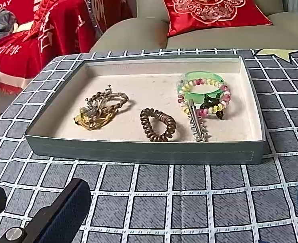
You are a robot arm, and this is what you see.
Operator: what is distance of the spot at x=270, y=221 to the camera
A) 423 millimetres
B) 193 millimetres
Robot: B)
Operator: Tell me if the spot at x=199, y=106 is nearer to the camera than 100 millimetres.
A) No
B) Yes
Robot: A)
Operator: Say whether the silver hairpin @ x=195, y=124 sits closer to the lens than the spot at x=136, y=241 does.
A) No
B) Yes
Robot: A)
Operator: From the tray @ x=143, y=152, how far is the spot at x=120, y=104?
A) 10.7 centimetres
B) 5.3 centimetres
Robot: A)
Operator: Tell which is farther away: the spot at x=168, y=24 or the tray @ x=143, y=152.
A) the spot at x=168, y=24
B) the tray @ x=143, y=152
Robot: A)
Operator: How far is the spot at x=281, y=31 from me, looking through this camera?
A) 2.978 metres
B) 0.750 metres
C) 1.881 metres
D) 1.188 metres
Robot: B)
